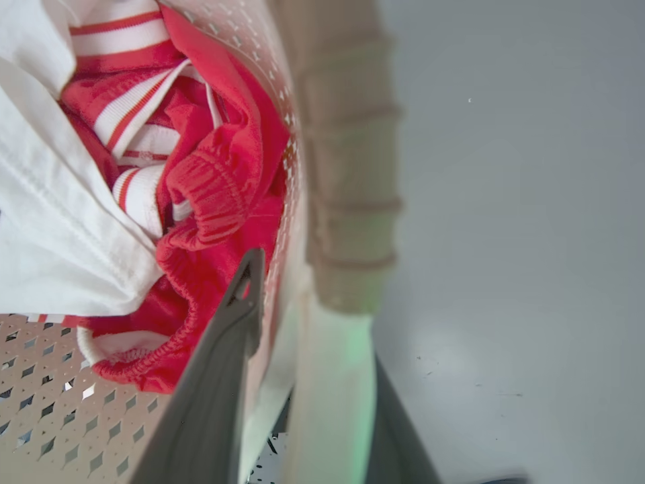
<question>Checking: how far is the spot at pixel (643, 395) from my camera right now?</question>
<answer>35.8 centimeters</answer>
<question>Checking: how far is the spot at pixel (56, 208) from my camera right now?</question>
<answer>12.7 centimeters</answer>
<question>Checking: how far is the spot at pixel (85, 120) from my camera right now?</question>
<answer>14.1 centimeters</answer>
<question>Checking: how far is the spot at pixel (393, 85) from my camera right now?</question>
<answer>24.3 centimeters</answer>
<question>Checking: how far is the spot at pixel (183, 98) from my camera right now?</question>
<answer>14.9 centimeters</answer>
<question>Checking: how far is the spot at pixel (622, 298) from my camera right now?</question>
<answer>33.0 centimeters</answer>
